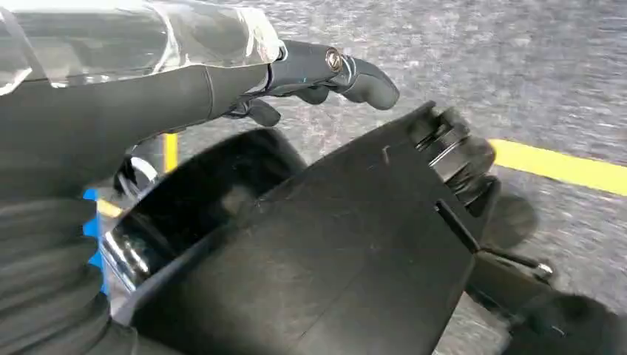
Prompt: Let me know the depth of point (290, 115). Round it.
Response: 21 in

